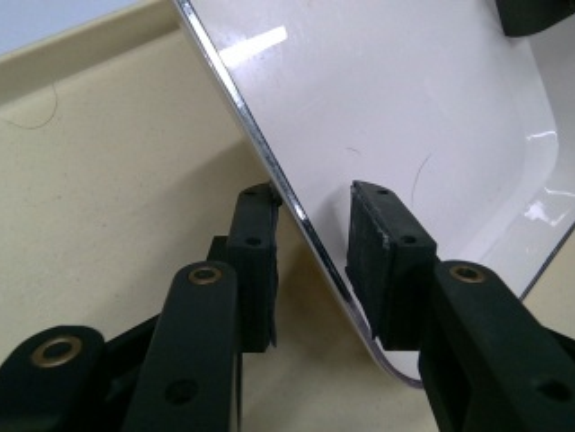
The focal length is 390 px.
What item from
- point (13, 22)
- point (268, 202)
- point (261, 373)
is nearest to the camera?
point (268, 202)

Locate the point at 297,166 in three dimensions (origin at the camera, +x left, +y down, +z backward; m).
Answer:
(-0.003, -0.012, -0.098)

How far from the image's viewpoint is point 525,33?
146 mm

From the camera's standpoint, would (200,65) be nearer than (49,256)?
No

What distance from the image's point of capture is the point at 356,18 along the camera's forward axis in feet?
0.361

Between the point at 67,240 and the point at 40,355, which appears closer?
the point at 40,355

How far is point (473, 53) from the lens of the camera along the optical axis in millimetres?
141

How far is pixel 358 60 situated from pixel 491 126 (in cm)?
6.5

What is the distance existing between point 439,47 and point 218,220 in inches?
3.67

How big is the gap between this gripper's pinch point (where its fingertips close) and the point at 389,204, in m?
0.029

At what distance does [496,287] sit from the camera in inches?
2.62

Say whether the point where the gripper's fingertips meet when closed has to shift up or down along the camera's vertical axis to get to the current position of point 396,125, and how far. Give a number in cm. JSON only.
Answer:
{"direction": "up", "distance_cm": 2.9}

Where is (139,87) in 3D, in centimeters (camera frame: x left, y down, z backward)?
(5.5, -4.8, -14.4)

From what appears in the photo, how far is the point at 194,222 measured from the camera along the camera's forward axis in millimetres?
128

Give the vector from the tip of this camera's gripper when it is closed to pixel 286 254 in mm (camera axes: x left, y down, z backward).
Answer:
(10, 11, -18)

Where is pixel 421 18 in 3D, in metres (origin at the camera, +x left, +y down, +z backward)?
(-0.043, -0.063, -0.125)

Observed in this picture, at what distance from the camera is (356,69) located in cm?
10.9

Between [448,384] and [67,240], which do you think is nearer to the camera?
[448,384]

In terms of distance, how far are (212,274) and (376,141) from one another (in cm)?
6.5

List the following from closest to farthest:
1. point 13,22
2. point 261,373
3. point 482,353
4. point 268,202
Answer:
point 482,353 < point 268,202 < point 261,373 < point 13,22

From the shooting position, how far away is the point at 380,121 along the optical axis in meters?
0.113

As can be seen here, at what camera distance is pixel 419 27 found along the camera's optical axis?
0.406ft

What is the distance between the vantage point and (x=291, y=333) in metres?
0.119

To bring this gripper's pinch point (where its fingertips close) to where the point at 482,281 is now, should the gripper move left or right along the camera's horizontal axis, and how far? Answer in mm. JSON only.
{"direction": "right", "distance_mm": 24}

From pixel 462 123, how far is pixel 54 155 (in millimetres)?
138

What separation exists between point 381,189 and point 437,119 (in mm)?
50

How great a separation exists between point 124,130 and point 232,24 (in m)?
0.062
